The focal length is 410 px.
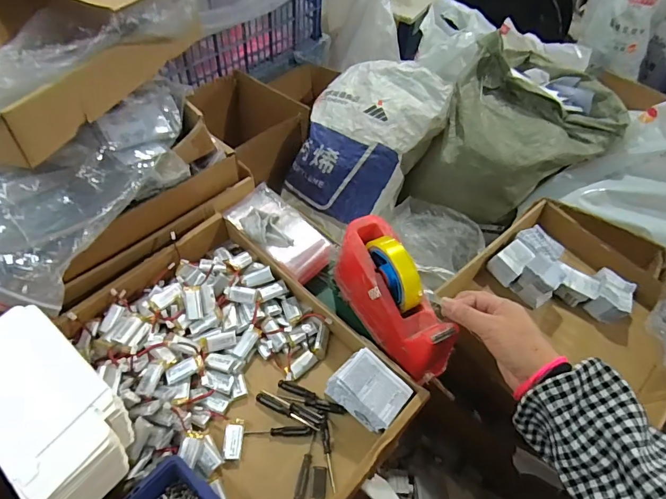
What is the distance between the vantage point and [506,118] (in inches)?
46.81

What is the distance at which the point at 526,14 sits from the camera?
6.106 ft

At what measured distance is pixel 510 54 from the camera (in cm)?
136.7

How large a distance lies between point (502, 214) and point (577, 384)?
1.023 meters

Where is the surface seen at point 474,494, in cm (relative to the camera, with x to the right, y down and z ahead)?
(30.1, 52.1, 87.9)

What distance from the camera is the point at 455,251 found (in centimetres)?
122.1

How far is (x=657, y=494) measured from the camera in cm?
27.2

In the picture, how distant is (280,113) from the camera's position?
4.917ft

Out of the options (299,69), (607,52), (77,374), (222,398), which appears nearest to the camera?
(77,374)

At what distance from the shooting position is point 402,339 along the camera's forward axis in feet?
1.614

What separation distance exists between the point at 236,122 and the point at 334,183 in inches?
20.35

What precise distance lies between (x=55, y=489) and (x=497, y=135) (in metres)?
1.208

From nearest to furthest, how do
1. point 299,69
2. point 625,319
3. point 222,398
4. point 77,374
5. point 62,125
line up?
point 77,374
point 62,125
point 222,398
point 625,319
point 299,69

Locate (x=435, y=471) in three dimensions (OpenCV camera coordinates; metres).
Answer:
(0.252, 0.548, 1.020)

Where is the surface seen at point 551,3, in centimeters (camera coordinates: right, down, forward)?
(93.9, -105.5, 177.6)

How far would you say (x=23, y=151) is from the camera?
39.3 centimetres

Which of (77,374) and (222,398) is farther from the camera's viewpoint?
(222,398)

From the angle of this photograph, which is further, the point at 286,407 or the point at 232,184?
the point at 232,184

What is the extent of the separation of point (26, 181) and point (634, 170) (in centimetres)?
137.4

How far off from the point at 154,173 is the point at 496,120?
1.009 metres

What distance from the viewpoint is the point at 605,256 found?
0.835 meters

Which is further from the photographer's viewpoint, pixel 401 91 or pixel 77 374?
pixel 401 91

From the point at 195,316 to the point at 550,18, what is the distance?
2.024 meters
